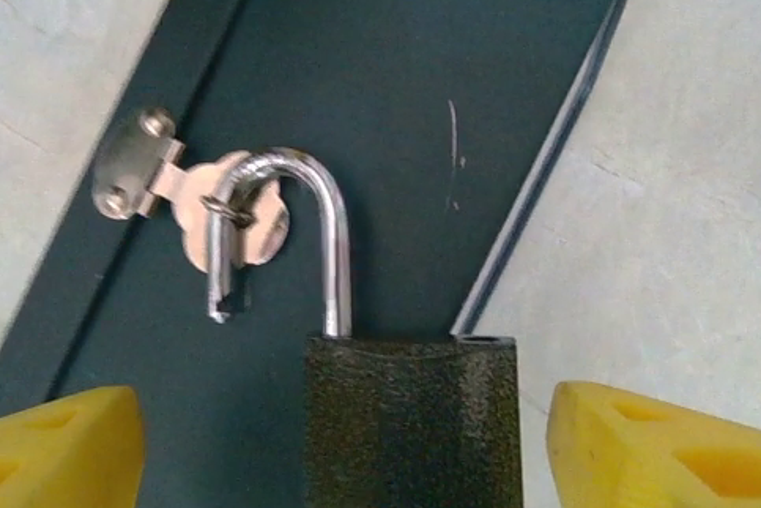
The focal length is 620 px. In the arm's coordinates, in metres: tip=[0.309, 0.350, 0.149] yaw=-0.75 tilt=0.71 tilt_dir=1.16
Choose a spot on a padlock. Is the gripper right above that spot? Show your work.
Padlock: at (412, 422)
Going straight down, the gripper lands at: (342, 417)
Offset right in the image ≈ 0.011 m
Offset up in the image ≈ 0.000 m
Image right, in the arm's axes = (cos(yaw), sin(yaw)) = (cos(-0.75), sin(-0.75)) = (0.732, -0.682)
Image up, in the arm's axes = (-sin(yaw), cos(yaw)) = (0.682, 0.732)
Move = offset right × image right + offset up × image up = 0.011 × (0.732, -0.682) + 0.000 × (0.682, 0.732) = (0.008, -0.008) m
New position = tip + move = (0.309, 0.350) + (0.008, -0.008) = (0.317, 0.342) m
Length of the move = √(0.008² + (-0.008)²) = 0.011 m
Lined up (within 0.02 m)? 0.011 < 0.02, so yes
